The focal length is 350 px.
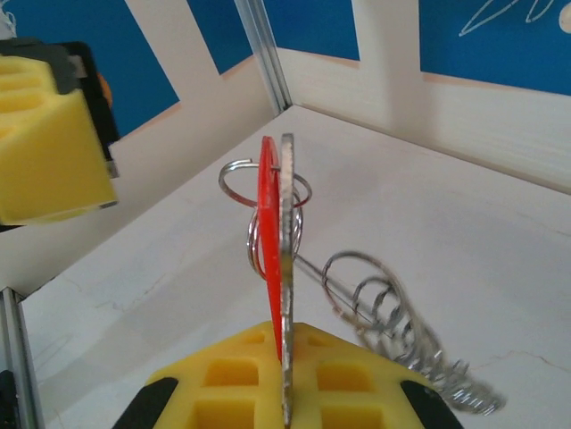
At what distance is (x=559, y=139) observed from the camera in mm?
447

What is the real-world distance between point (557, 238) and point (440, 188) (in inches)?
6.40

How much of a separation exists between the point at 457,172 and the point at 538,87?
15.8cm

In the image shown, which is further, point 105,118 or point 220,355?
point 105,118

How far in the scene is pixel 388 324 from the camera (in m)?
0.420

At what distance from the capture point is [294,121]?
801 millimetres

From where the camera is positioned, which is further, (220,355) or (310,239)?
(310,239)

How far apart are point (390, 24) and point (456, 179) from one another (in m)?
0.258

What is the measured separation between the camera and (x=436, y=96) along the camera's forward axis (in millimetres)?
549

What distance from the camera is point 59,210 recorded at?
0.087m

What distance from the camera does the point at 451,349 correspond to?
38.0 centimetres

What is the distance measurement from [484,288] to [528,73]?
0.878 ft

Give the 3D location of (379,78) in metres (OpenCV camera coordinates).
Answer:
(0.169, -0.240, 0.615)

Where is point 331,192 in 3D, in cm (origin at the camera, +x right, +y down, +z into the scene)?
(8.2, -3.8, 60.5)

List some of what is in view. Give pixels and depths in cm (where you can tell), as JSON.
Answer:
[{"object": "silver key", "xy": [287, 223], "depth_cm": 5.3}, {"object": "thin wire keyring", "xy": [230, 167]}, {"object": "red-headed key", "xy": [268, 232]}, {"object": "aluminium frame post", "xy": [263, 54], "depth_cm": 80.0}]

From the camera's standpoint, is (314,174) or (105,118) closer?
(105,118)

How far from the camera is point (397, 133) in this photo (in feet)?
2.188

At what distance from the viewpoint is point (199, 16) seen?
696mm
